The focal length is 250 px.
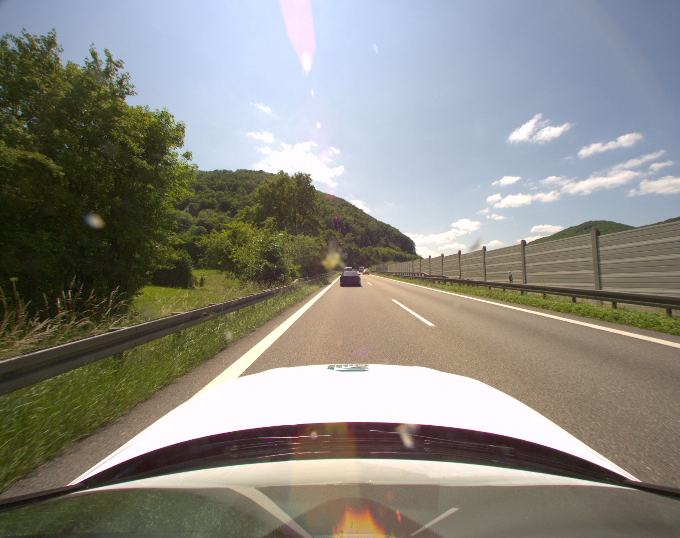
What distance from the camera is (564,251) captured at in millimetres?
11226

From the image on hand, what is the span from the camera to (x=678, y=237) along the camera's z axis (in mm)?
7366

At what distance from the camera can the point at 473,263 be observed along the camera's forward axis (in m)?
19.5

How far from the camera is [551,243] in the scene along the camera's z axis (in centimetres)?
1194

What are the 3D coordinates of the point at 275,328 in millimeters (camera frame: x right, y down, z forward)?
(-1792, 1569, 6625)

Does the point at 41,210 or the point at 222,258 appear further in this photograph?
the point at 222,258

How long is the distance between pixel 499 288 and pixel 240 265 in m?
16.0

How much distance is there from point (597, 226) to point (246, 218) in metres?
27.3

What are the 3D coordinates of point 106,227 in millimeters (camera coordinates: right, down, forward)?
(-9088, -1492, 9725)

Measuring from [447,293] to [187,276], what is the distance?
53.9 meters

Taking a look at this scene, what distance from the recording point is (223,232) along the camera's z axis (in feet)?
66.2

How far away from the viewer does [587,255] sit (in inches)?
400

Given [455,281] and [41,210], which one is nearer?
[41,210]

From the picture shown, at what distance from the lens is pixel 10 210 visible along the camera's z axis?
676cm

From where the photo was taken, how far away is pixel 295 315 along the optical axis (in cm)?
854

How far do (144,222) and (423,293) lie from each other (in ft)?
48.3

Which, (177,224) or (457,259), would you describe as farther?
(457,259)

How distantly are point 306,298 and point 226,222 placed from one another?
36.7ft

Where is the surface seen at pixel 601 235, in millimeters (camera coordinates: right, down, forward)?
(9681, -1180, 9585)

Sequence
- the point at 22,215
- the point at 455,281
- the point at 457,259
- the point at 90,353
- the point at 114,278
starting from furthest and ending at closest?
the point at 457,259
the point at 455,281
the point at 114,278
the point at 22,215
the point at 90,353

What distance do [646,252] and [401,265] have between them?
52.7 m

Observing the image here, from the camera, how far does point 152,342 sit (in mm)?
4246

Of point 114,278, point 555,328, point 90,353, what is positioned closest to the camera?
point 90,353
